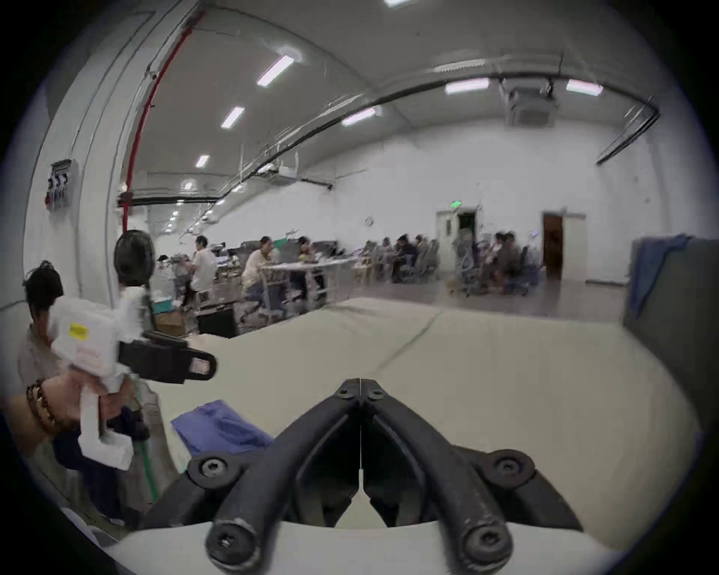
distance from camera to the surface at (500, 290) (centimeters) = 356
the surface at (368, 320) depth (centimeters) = 112
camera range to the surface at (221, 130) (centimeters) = 480
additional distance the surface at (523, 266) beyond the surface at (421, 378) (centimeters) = 265
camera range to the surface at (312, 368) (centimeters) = 67
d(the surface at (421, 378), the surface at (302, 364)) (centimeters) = 40
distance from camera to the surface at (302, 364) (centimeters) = 70
